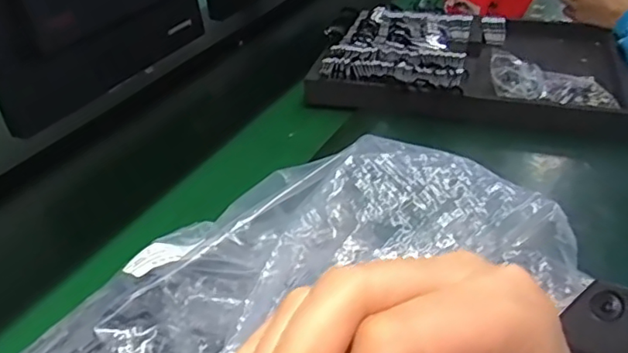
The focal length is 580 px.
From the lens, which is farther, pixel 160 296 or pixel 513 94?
pixel 513 94

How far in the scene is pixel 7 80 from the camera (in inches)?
25.77

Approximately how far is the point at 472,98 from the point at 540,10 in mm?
413

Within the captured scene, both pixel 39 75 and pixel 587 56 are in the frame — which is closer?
pixel 39 75

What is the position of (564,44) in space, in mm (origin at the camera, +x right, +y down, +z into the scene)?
(399, -210, 917)

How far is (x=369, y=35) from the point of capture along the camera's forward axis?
855 mm

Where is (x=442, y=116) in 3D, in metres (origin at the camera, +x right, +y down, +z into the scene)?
(0.163, -0.076, 0.730)

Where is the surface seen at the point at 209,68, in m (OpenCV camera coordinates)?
(-0.193, -0.199, 1.066)

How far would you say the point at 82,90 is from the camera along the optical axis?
741 mm

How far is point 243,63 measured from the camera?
104.5cm

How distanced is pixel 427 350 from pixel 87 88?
0.71 meters

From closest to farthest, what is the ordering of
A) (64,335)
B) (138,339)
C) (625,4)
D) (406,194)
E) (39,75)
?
(406,194), (138,339), (64,335), (39,75), (625,4)

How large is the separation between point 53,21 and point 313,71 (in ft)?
1.04

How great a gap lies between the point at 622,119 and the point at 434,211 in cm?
49.6

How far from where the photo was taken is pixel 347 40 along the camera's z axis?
2.822 feet

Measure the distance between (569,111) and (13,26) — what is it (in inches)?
25.89

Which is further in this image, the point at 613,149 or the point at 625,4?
the point at 625,4

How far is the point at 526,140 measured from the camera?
70.2cm

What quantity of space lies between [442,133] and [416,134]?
3.4 centimetres

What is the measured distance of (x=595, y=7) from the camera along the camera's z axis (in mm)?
857

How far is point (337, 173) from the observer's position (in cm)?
33.9

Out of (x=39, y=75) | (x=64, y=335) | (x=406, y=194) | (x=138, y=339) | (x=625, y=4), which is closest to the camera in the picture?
(x=406, y=194)

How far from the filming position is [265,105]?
1075 millimetres
